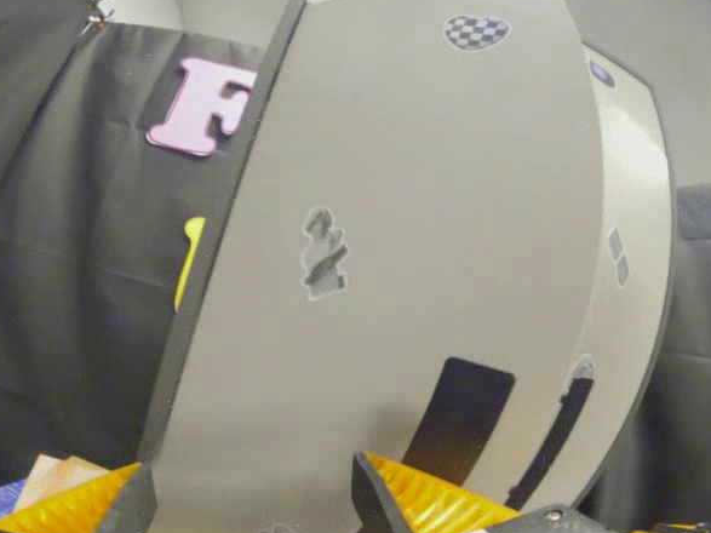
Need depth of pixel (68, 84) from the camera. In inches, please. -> 29.7
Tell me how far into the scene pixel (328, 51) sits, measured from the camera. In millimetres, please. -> 304
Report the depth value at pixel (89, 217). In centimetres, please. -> 76.7
